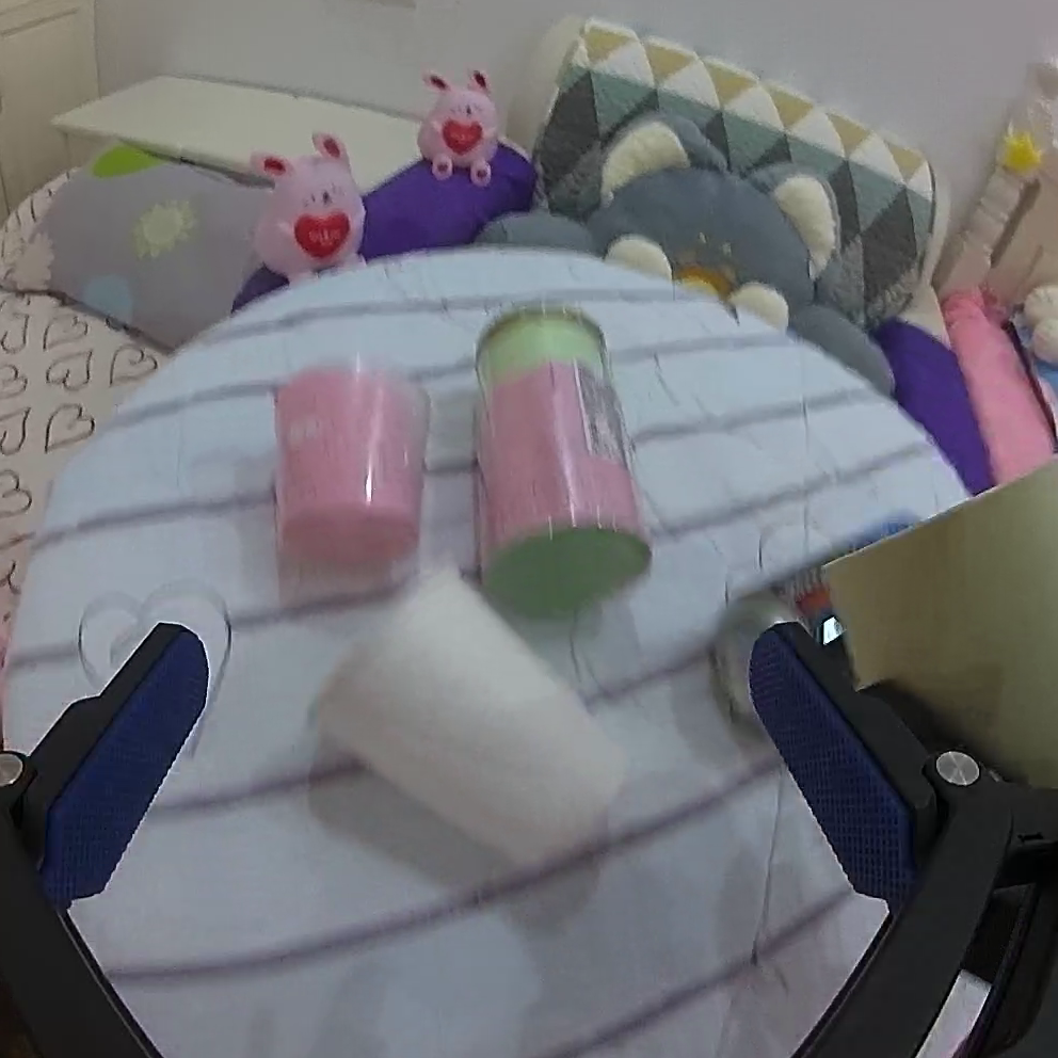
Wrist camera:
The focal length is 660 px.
(1) If we cropped this photo down to only its left half, would the pink cup seen at (349, 428) still be in it? Answer in JSON.
Solution: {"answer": "yes"}
(2) Suppose a half-photo thumbnail must exclude the pink cup seen at (349, 428). Which half, left or right, should it show? Answer in JSON.
Solution: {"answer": "right"}
(3) If fog creeps into the image from the top edge, which of the white paper cup seen at (444, 703) or the pink cup seen at (349, 428) is swallowed first? Answer in JSON.
Solution: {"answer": "the pink cup"}
